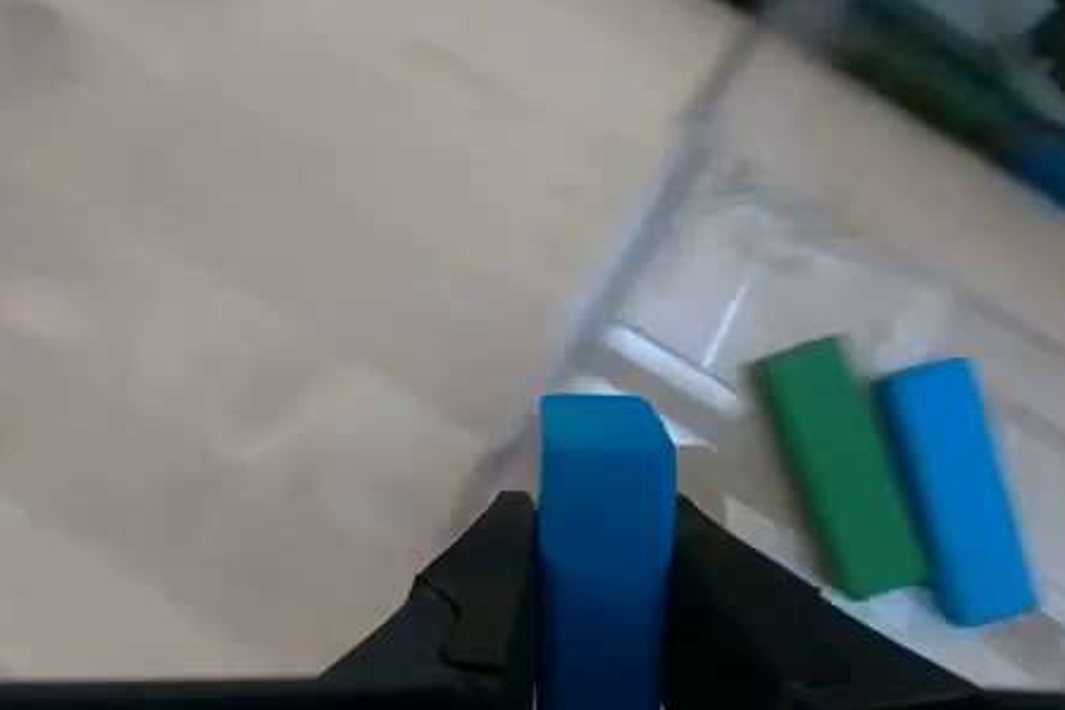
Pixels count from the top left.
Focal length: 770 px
After the wrist spins the camera 360 degrees about its viewing axis, where does the blue block @ <932, 396> appear, right or left? -> right
Looking at a transparency of this image from the side where it reads correctly, is the blue block @ <932, 396> to the right or left? -> right
